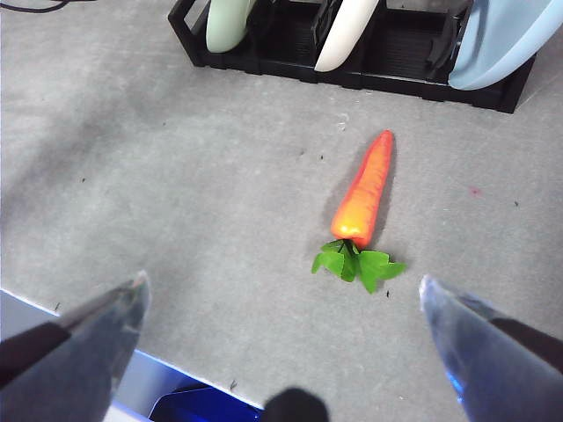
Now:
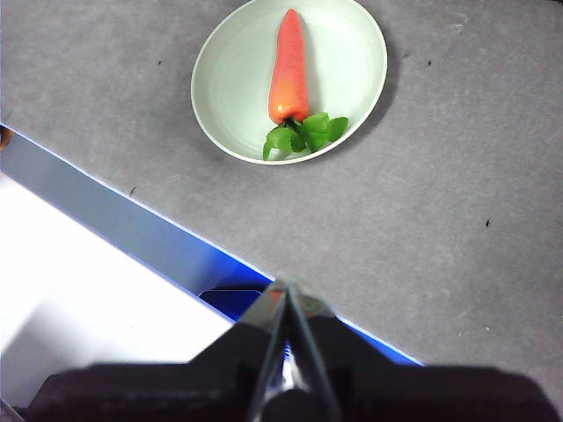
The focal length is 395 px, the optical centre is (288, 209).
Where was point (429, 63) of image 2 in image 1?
[322, 157]
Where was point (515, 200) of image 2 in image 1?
[408, 269]
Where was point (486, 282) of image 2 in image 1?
[394, 352]
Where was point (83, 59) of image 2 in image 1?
[11, 184]
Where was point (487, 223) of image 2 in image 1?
[388, 294]
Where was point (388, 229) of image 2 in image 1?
[302, 311]
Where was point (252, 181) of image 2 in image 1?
[173, 281]
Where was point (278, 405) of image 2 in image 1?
on the gripper
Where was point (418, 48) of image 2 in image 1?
[311, 146]
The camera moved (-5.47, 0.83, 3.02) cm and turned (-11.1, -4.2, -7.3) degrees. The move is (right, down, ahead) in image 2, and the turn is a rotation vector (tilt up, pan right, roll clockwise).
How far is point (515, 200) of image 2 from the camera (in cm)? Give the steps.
Same point in image 1: (408, 269)
Lens distortion: small
With the camera's turn undone = (408, 269) rotated by (11.1, 4.2, 7.3) degrees = (435, 209)
Disparity in x = 435 - 515 = -80 px
Pixels from centre = 435 - 288 = 147 px
Depth = (focal length * move right - pixels from centre * move ahead) / disparity = (395 * (-5.47) - 147 * 3.02) / (-80) = (-2160.65 - 443.94) / (-80) = -2604.59 / (-80) = 32.6 cm
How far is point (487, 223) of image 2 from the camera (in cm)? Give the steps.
Same point in image 1: (388, 294)
Lens distortion: small
With the camera's turn undone = (388, 294) rotated by (11.1, 4.2, 7.3) degrees = (410, 231)
Disparity in x = 410 - 487 = -77 px
Pixels from centre = 410 - 288 = 122 px
Depth = (focal length * move right - pixels from centre * move ahead) / disparity = (395 * (-5.47) - 122 * 3.02) / (-77) = (-2160.65 - 368.44) / (-77) = -2529.09 / (-77) = 32.8 cm
